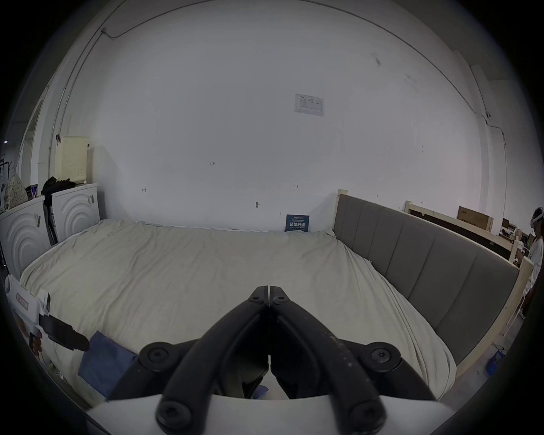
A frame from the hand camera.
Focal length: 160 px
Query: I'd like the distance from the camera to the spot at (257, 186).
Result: Approximately 112.3 centimeters.
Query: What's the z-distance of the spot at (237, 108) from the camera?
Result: The camera is 96.3 centimeters from the spot at (237, 108).
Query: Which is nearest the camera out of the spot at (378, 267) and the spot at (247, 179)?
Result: The nearer one is the spot at (378, 267).
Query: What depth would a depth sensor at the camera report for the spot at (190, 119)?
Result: About 94.9 centimeters from the camera.
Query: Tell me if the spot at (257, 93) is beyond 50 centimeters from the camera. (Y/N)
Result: Y.
